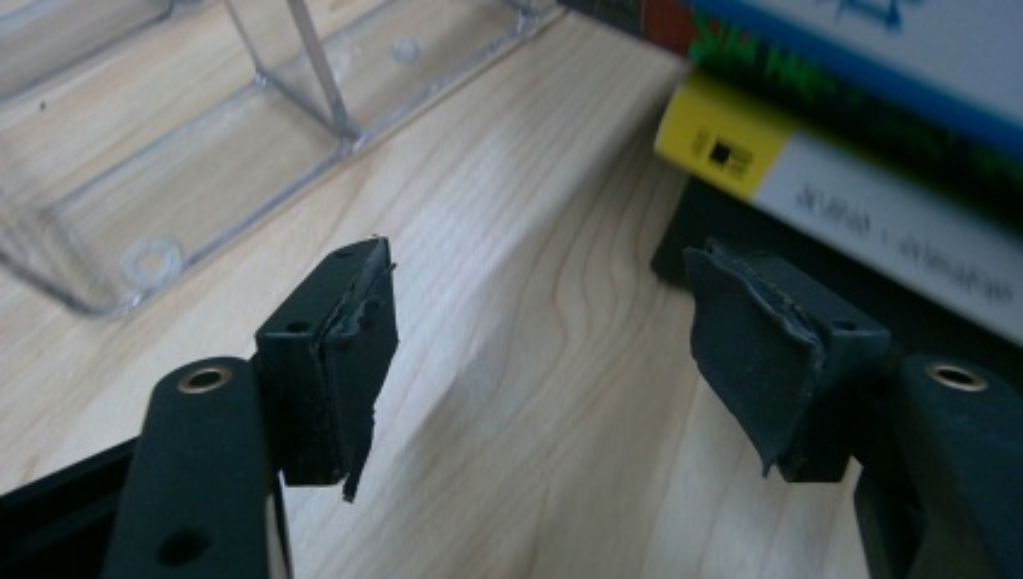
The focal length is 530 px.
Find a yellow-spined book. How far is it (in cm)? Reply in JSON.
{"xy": [845, 191], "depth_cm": 8.5}
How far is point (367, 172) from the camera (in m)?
0.15
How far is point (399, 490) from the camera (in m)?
0.11
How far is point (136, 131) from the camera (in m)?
0.16
